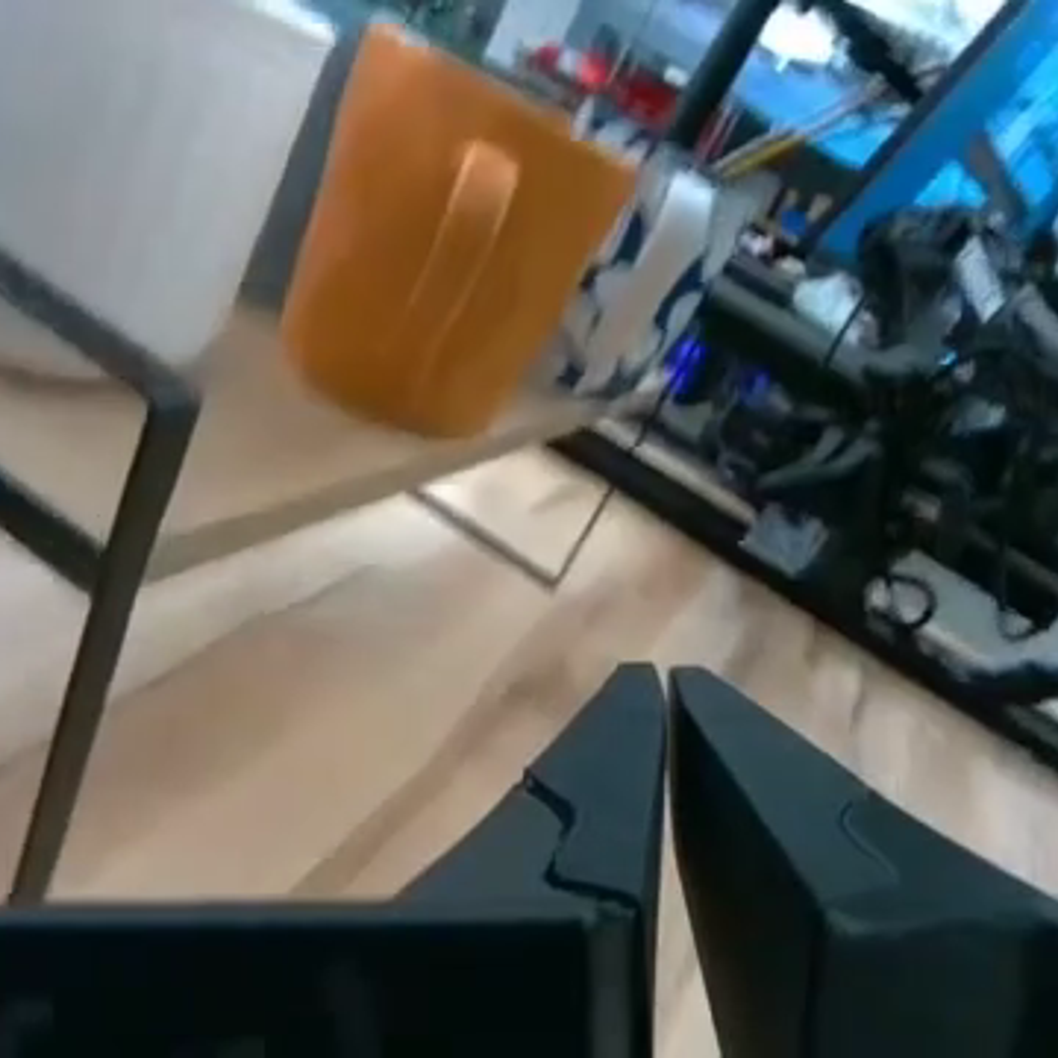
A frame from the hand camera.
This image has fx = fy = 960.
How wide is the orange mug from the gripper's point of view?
0.073 m
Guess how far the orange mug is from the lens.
0.229 m
